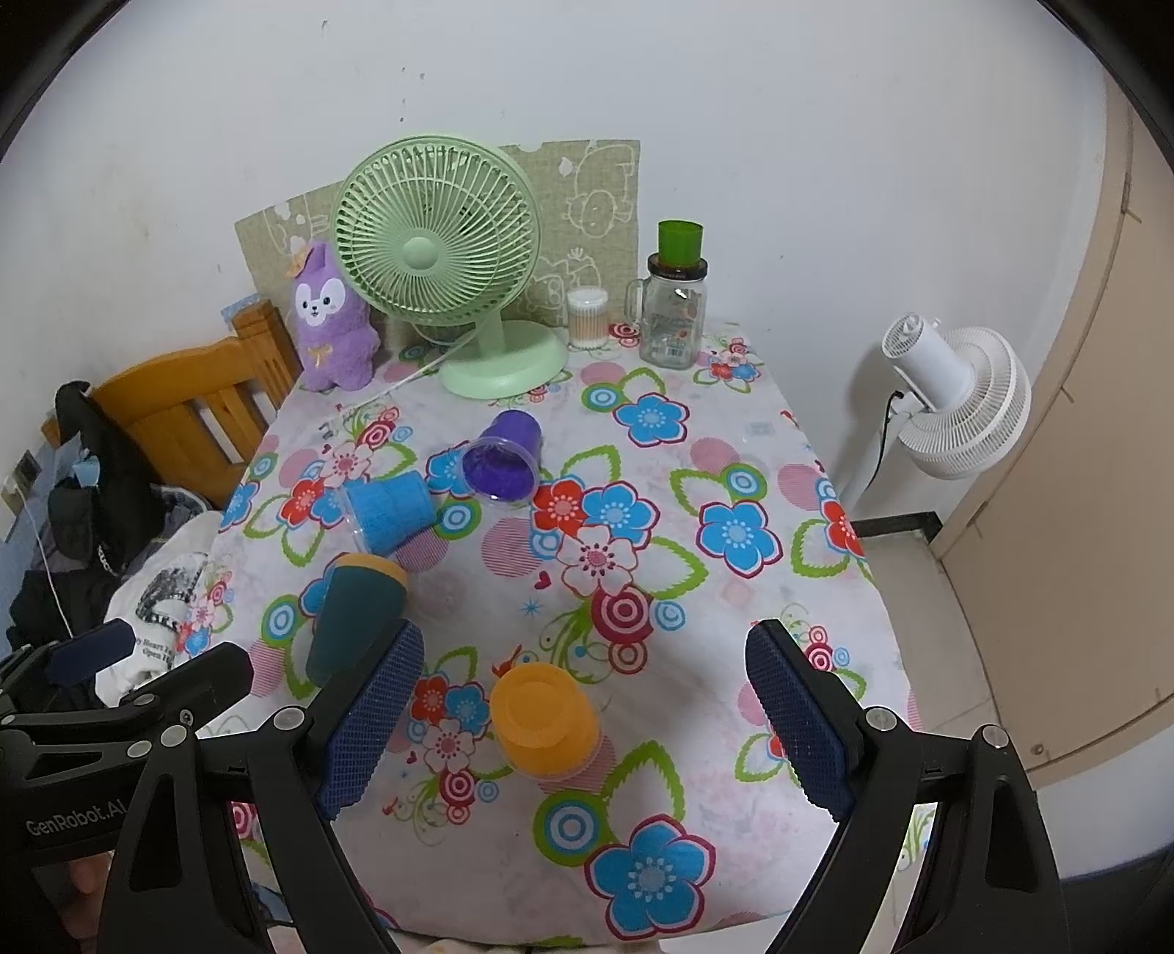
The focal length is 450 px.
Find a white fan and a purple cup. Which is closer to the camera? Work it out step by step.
White fan: at (960, 432), depth ~ 52.4 cm
Purple cup: at (499, 465), depth ~ 43.8 cm
Compare the depths: 43.8 < 52.4
Closer to the camera: purple cup
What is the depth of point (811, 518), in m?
0.411
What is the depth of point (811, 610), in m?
0.347
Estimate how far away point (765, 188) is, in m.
0.496
